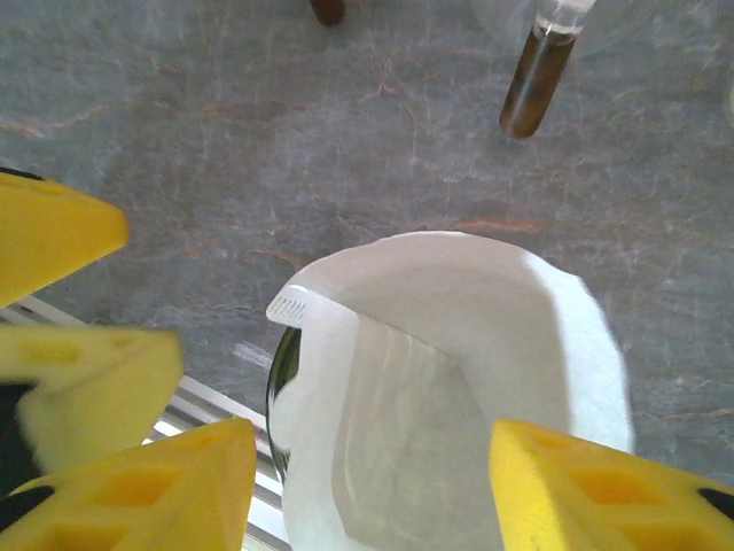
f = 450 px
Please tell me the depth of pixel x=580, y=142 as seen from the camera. Roughly 27.2 cm from the viewpoint.
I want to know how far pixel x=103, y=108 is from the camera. 33.8 cm or so.
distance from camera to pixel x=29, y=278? Somewhere near 17.0 cm.
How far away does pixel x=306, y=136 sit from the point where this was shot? 30.6 cm, roughly.
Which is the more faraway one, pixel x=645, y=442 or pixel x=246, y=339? Pixel x=246, y=339, by depth.
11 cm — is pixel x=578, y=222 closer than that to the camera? no
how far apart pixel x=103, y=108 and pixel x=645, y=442 Around 44.0 cm, point to point.
